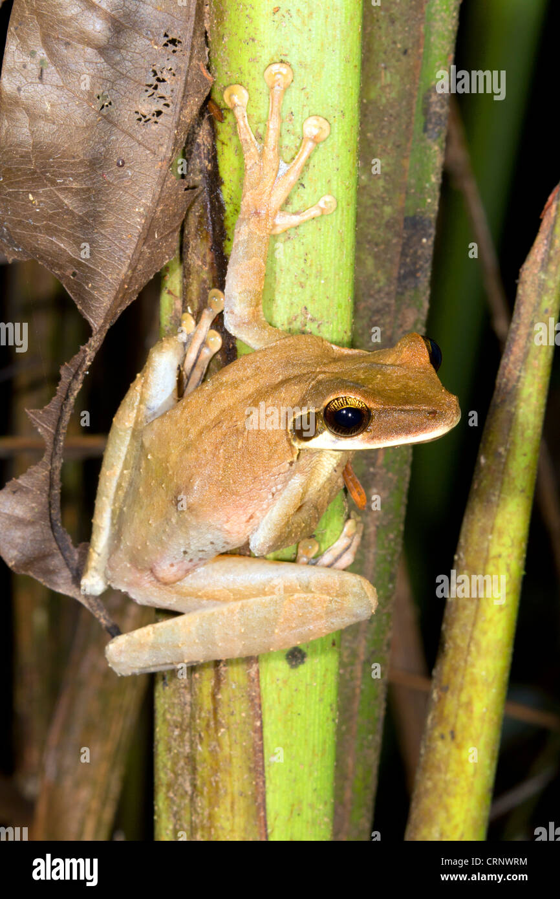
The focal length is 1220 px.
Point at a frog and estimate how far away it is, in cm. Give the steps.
Pixel: (251, 449)
Endpoints: (202, 660), (324, 120)
Apparent size = √((324 − 202)² + (660 − 120)²) = 554 px
Real size ≈ 5.8 cm
Depth = focal length × real size / apparent size = 1220 × 5.8 / 554 = 12.8 cm
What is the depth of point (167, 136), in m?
0.111
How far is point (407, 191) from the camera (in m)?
0.132
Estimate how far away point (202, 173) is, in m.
0.115
